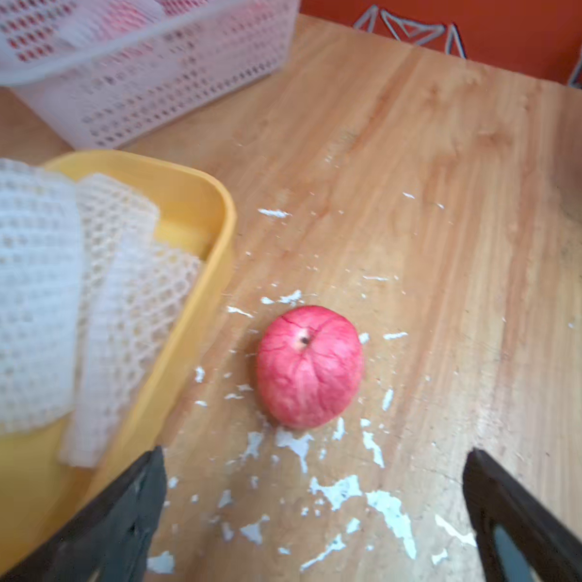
[request] The white basket near (x=109, y=89): lateral and vertical shift needed to align the TCP?
A. right: 18 centimeters, down: 10 centimeters
B. right: 18 centimeters, up: 10 centimeters
C. left: 18 centimeters, up: 10 centimeters
D. left: 18 centimeters, down: 10 centimeters
[reply] C
[request] aim check on the apple near (x=310, y=354), tolerance 4 centimeters
A. Yes
B. No
[reply] A
[request] How far to go forward till I'm level with the apple near (x=310, y=354)?
A. 8 centimeters
B. 5 centimeters
C. 2 centimeters
[reply] A
[request] How far should I advance the hand so its fingertips are level with the white basket near (x=109, y=89)?
A. 27 centimeters
B. 13 centimeters
[reply] A
